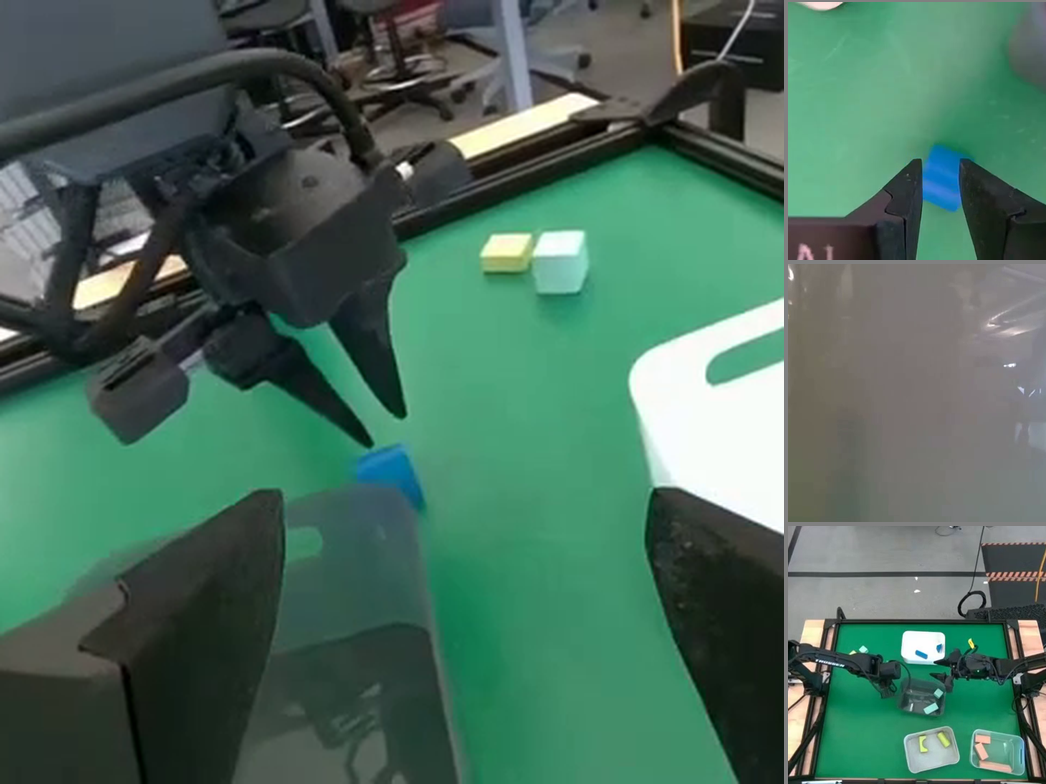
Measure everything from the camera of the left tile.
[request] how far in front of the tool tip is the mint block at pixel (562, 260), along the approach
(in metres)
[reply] Still 0.355 m.
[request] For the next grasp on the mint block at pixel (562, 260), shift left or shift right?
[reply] That's right.
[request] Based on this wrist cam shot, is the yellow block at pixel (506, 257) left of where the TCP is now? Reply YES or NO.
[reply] NO
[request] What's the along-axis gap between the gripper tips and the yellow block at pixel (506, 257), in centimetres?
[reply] The yellow block at pixel (506, 257): 39.9 cm.
